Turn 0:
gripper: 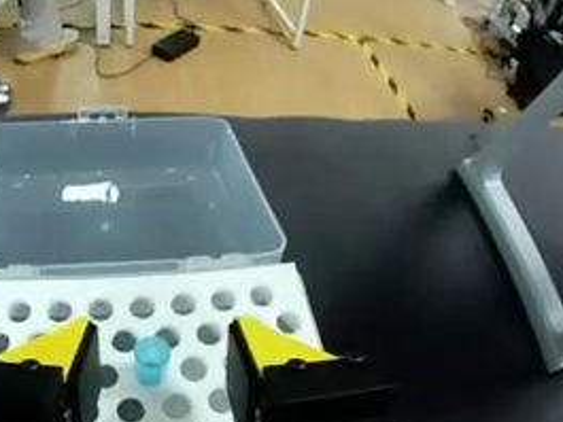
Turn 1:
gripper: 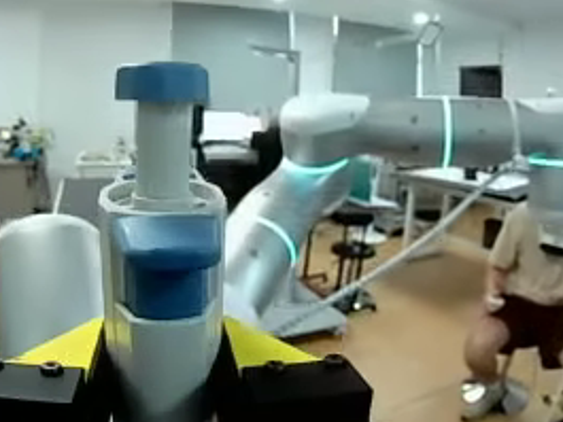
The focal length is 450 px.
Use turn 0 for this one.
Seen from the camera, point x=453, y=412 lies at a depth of 21 cm.
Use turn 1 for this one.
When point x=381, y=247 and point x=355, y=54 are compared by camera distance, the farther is point x=355, y=54.
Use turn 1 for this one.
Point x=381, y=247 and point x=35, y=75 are 413 cm apart.
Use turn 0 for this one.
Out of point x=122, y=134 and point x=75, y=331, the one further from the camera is point x=122, y=134.
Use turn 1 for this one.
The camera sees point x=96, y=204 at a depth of 212 cm.
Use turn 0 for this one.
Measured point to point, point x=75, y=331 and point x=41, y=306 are 3 cm apart.
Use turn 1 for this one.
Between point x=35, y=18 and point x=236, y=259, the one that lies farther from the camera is point x=35, y=18.
